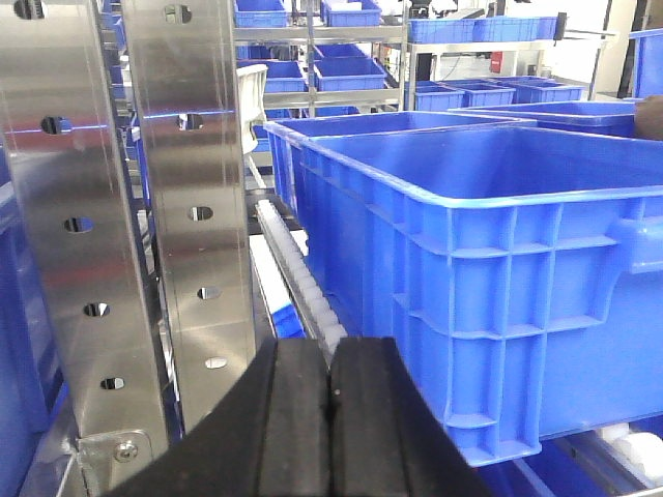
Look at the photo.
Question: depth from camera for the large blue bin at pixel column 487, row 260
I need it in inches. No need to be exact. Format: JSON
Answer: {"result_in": 11}

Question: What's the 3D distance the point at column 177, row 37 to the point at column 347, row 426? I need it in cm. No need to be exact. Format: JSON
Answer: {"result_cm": 20}

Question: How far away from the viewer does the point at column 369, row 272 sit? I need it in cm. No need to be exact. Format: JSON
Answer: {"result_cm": 41}

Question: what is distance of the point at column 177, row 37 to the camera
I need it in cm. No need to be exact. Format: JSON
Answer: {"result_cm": 23}

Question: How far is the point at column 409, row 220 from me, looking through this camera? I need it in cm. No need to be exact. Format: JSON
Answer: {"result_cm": 32}

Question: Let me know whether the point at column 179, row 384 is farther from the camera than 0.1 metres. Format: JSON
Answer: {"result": true}

